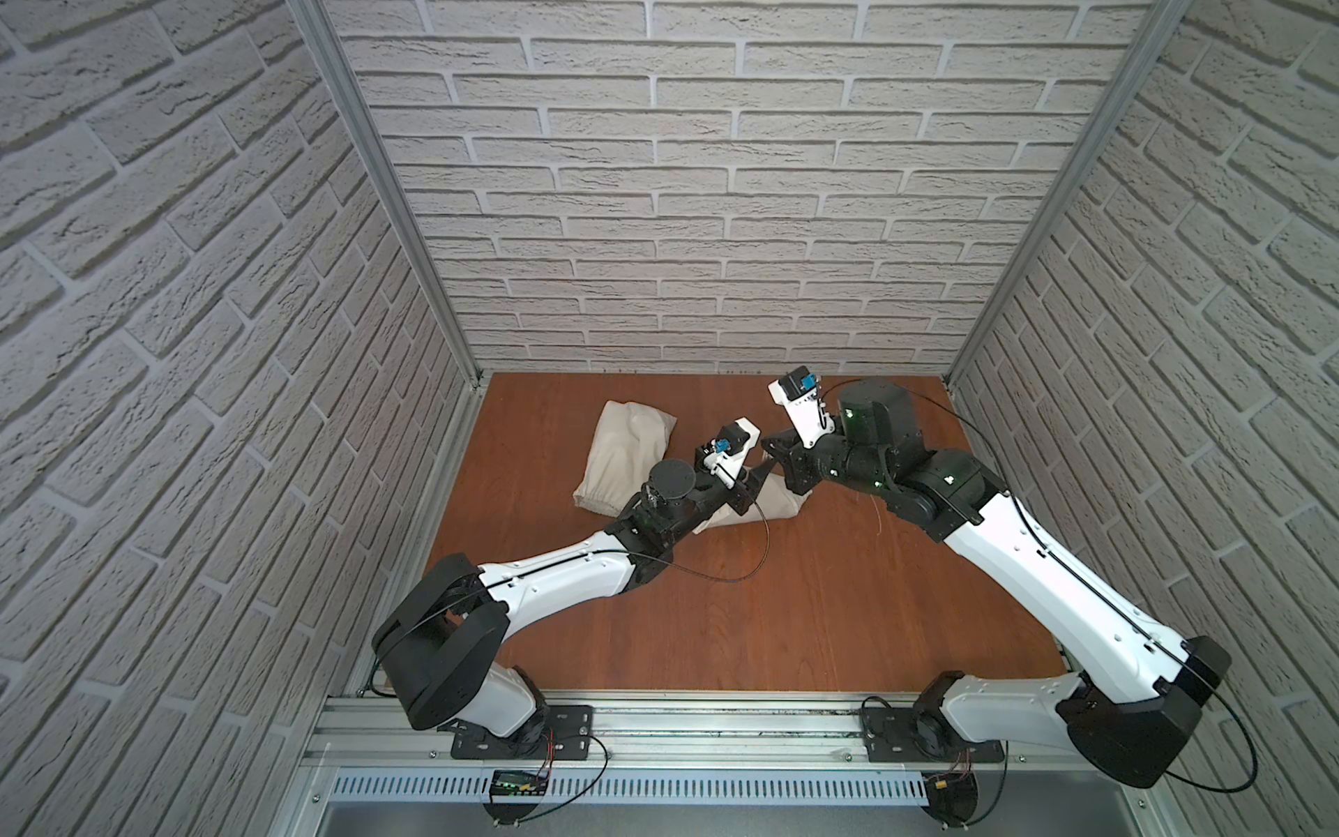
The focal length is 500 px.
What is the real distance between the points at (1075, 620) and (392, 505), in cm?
101.7
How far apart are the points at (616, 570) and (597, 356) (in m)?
0.75
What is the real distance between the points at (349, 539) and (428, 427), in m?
0.31
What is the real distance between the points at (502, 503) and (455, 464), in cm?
17.0
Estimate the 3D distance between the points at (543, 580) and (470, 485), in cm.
61.2
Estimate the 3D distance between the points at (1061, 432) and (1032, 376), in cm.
13.3
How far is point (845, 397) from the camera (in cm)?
53.2
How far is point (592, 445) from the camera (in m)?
1.02
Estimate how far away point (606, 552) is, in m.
0.58
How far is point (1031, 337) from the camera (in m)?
1.00
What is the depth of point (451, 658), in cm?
42.9
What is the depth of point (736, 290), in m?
1.09
